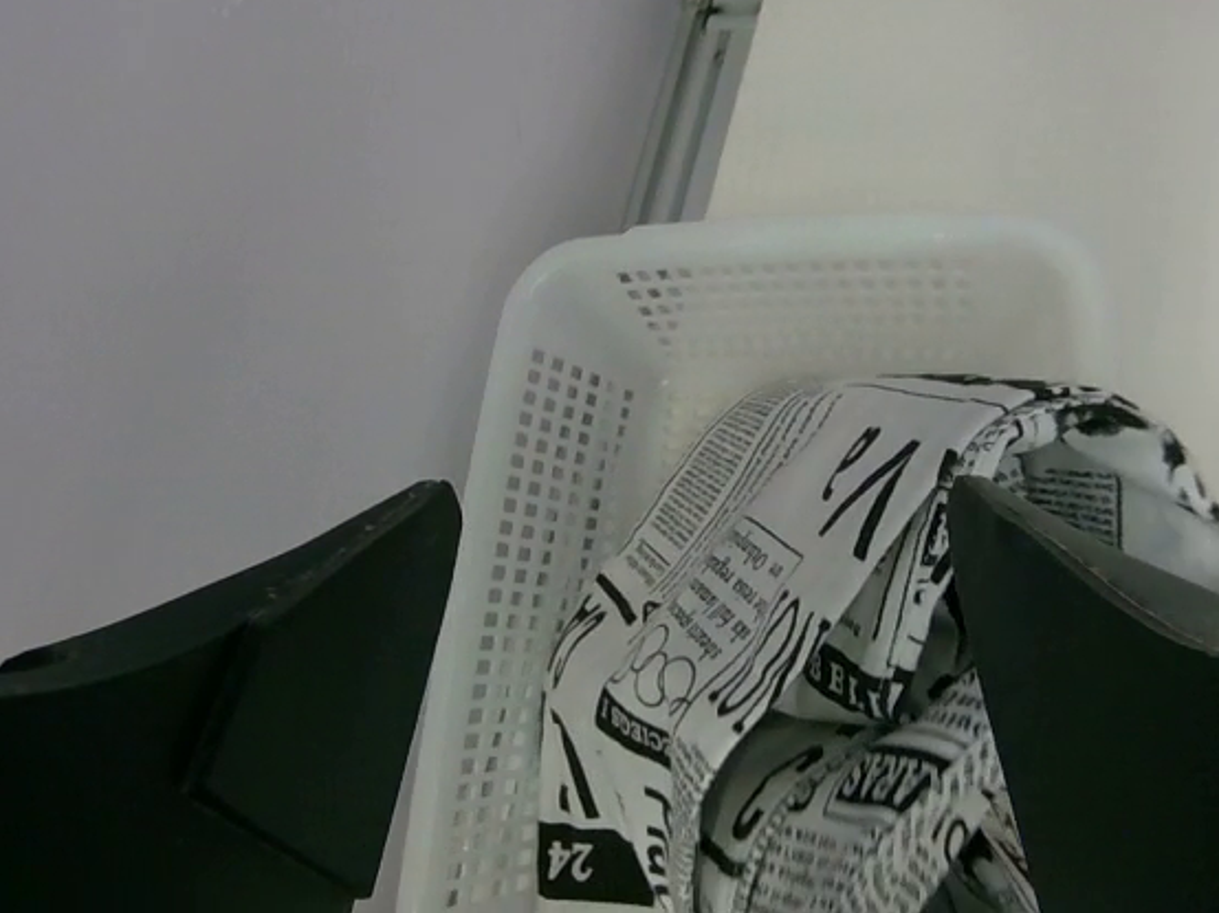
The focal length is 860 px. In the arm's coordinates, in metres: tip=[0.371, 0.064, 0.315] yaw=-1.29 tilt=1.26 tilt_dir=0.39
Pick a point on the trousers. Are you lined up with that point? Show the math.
Trousers: pixel (859, 588)
Spot straight below the gripper: (840, 595)
Offset right in the image: about 0.006 m
Offset up in the image: about 0.001 m
Image right, in the arm's axes = (cos(yaw), sin(yaw)) = (cos(-1.29), sin(-1.29)) = (0.277, -0.961)
Image up, in the arm's axes = (-sin(yaw), cos(yaw)) = (0.961, 0.277)
Move = offset right * image right + offset up * image up = 0.006 * (0.277, -0.961) + 0.001 * (0.961, 0.277) = (0.003, -0.005) m
Goal = tip + move = (0.371, 0.064) + (0.003, -0.005) = (0.374, 0.059) m
Length of the move = sqrt(0.003^2 + (-0.005)^2) = 0.006 m
Lined up (within 0.02 m)? 0.006 < 0.02, so yes
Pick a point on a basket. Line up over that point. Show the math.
Basket: pixel (617, 302)
Spot straight below the gripper: (840, 595)
Offset right in the image: about -0.121 m
Offset up in the image: about 0.162 m
Image right, in the arm's axes = (cos(yaw), sin(yaw)) = (cos(-1.29), sin(-1.29)) = (0.277, -0.961)
Image up, in the arm's axes = (-sin(yaw), cos(yaw)) = (0.961, 0.277)
Move = offset right * image right + offset up * image up = -0.121 * (0.277, -0.961) + 0.162 * (0.961, 0.277) = (0.122, 0.161) m
Goal = tip + move = (0.371, 0.064) + (0.122, 0.161) = (0.493, 0.225) m
Length of the move = sqrt(0.122^2 + 0.161^2) = 0.202 m
Lined up before moving (within 0.02 m)? 0.202 >= 0.02, so no
